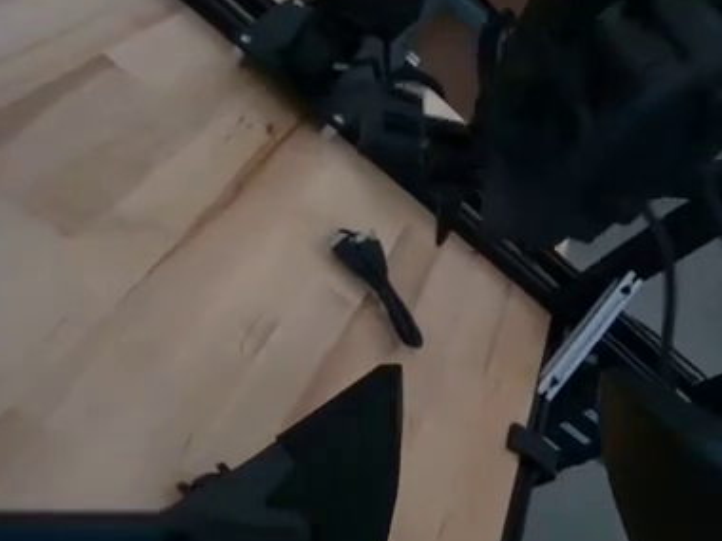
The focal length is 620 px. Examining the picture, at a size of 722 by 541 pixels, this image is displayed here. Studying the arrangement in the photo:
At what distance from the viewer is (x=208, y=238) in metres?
0.48

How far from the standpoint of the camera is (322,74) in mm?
601

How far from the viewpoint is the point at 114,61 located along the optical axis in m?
0.52

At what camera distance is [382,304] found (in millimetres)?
541

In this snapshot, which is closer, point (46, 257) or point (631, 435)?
point (631, 435)

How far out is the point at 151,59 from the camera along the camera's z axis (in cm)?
54.6

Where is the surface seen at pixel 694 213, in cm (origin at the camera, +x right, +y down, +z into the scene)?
(30.5, -5.3, 52.8)

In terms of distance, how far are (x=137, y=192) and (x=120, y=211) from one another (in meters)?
0.02

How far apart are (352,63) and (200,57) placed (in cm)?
13.6

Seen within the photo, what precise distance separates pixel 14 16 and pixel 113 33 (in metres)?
0.07

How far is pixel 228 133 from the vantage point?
1.803 ft

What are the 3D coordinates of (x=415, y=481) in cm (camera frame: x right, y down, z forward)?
(4.2, 16.3, 46.8)

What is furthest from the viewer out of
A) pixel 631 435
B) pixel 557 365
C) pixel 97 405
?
pixel 557 365

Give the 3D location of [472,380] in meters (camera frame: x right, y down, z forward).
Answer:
(0.102, 0.101, 0.554)

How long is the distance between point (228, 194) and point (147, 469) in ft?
0.74

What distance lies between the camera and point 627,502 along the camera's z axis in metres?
0.09

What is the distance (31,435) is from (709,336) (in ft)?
9.59

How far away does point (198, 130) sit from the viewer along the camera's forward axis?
53.3 cm

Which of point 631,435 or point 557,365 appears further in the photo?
point 557,365

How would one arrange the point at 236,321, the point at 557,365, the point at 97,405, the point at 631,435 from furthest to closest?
the point at 557,365 → the point at 236,321 → the point at 97,405 → the point at 631,435

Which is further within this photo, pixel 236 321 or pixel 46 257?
pixel 236 321

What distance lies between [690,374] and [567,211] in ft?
1.78

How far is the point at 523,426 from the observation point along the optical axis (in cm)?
55.9
